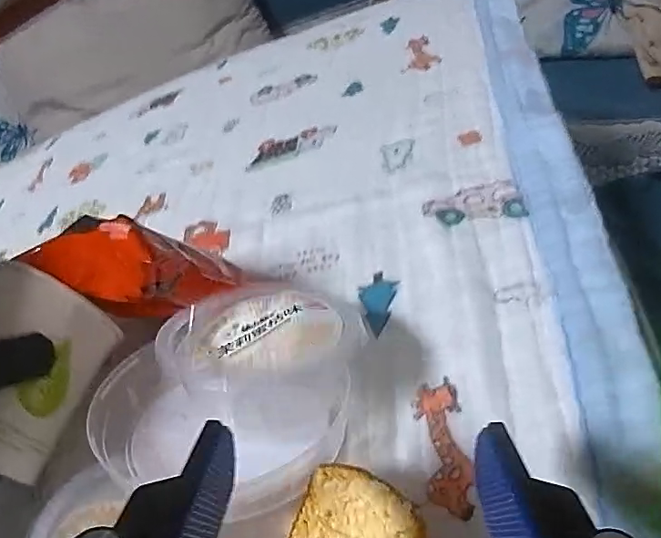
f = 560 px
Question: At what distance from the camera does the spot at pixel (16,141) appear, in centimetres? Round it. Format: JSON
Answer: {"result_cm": 122}

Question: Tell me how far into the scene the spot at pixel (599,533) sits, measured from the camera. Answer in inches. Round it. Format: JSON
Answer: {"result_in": 3}

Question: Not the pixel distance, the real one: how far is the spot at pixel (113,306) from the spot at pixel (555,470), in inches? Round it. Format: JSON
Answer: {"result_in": 7}

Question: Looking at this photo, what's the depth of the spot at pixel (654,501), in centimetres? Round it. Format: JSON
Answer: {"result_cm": 14}

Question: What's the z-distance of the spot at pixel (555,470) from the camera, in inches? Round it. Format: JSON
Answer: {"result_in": 6}

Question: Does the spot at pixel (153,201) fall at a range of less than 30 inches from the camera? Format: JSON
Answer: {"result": true}

